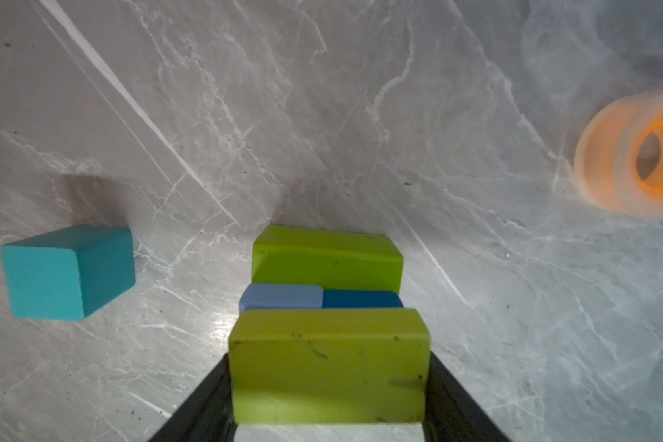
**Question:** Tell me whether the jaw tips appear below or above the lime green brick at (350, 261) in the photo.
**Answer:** Below

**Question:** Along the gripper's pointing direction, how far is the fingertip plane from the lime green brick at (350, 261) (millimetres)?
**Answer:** Approximately 25 millimetres

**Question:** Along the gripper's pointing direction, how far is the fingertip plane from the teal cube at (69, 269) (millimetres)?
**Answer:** Approximately 25 millimetres

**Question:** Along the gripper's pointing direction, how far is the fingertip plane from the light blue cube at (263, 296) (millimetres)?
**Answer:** Approximately 14 millimetres

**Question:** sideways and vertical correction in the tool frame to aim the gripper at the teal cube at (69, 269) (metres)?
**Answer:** Left 0.102 metres; up 0.021 metres

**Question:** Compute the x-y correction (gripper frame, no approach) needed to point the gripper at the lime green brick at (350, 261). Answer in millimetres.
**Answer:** Right 9 millimetres; up 23 millimetres

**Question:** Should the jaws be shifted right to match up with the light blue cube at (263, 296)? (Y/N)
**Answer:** N

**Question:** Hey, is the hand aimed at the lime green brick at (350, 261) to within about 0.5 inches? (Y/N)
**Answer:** N

